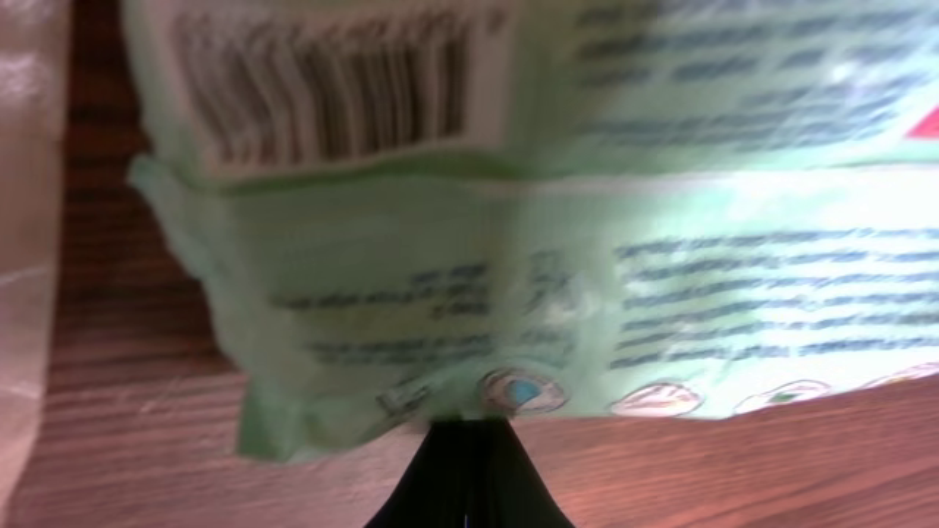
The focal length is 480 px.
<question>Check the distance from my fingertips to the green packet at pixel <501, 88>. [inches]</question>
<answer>Around 2.7 inches.</answer>
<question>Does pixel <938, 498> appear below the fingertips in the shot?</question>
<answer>Yes.</answer>
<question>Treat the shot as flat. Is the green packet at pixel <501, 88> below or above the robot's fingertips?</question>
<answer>Above.</answer>
